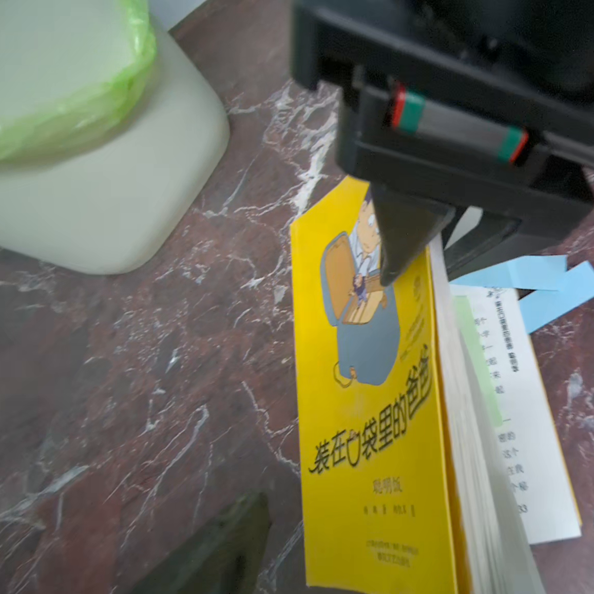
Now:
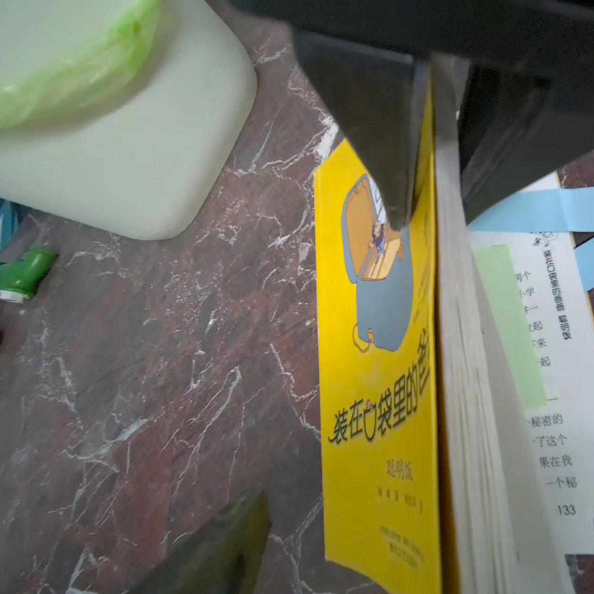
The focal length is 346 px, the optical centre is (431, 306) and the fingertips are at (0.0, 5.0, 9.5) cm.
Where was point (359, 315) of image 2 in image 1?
[340, 354]
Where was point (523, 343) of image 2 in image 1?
[483, 375]
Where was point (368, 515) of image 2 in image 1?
[353, 533]
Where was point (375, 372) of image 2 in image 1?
[358, 404]
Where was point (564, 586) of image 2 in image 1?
[531, 571]
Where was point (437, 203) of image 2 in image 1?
[434, 275]
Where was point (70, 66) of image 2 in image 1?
[61, 113]
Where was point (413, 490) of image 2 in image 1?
[403, 500]
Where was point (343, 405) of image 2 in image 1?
[324, 437]
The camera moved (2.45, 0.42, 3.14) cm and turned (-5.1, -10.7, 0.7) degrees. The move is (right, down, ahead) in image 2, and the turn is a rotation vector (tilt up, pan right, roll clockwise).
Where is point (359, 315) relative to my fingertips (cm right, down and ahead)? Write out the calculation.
Match in image 1: (340, 354)
Lens distortion: small
Without the rotation = (340, 354) rotated by (5.1, 10.7, -0.7) degrees = (407, 323)
Shift in x = 407 - 359 = 48 px
Pixels from centre = 407 - 431 = -24 px
Depth = (focal length · move right - pixels from centre · move ahead) / shift = (346 · 2.45 - (-24) · 3.14) / 48 = (847.7 - (-75.36)) / 48 = 923.06 / 48 = 19.2 cm
Right of the camera = (x - centre x) · depth / focal length = (359 - 431) · 19.2 / 346 = -4.0 cm
Down from the camera = (y - centre y) · depth / focal length = (315 - 306) · 19.2 / 346 = 0.5 cm
From the fingertips = (right, down, depth) - fingertips = (-4.0, 0.5, 19.2) - (0.0, 5.0, 9.5) = (-4.0, -4.5, 9.7) cm
Between the fingers? no
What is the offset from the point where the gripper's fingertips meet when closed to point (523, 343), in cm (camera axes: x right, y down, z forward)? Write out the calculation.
Match in image 1: (483, 375)
Lens distortion: small
Without the rotation = (483, 375) rotated by (5.1, 10.7, -0.7) degrees = (551, 345)
Shift in x = 551 - 523 = 28 px
Pixels from centre = 551 - 431 = 120 px
Depth = (focal length · move right - pixels from centre · move ahead) / shift = (346 · 2.45 - 120 · 3.14) / 28 = (847.7 - 376.8) / 28 = 470.9 / 28 = 16.8 cm
Right of the camera = (x - centre x) · depth / focal length = (523 - 431) · 16.8 / 346 = 4.5 cm
Down from the camera = (y - centre y) · depth / focal length = (343 - 306) · 16.8 / 346 = 1.8 cm
From the fingertips = (right, down, depth) - fingertips = (4.5, 1.8, 16.8) - (0.0, 5.0, 9.5) = (4.5, -3.2, 7.3) cm
Between the fingers? no
